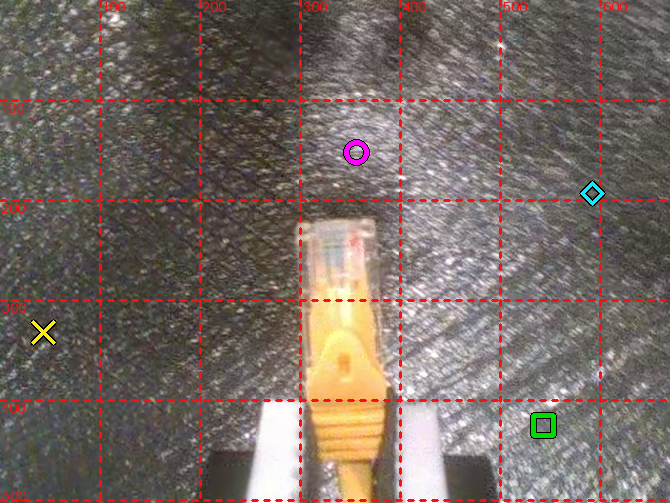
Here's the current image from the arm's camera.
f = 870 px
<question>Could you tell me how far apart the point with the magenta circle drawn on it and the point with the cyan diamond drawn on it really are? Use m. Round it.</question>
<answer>0.10 metres</answer>
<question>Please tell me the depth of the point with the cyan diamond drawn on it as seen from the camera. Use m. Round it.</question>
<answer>0.36 metres</answer>
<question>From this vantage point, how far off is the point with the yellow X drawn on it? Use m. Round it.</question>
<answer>0.36 metres</answer>
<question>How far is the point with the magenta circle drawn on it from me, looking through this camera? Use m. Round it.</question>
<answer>0.36 metres</answer>
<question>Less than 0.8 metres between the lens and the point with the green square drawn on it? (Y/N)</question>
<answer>Y</answer>
